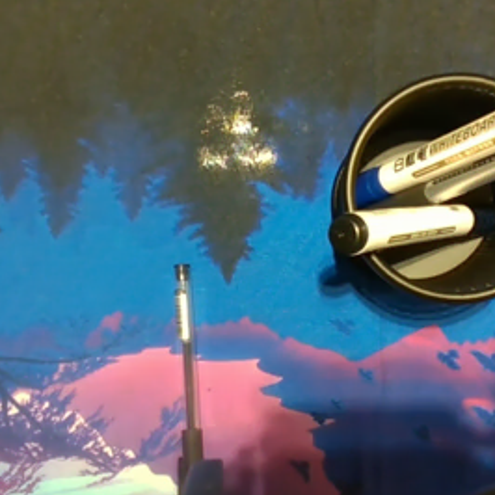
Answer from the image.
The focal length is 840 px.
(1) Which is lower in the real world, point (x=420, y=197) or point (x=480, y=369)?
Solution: point (x=480, y=369)
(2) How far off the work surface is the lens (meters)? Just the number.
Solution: 0.428
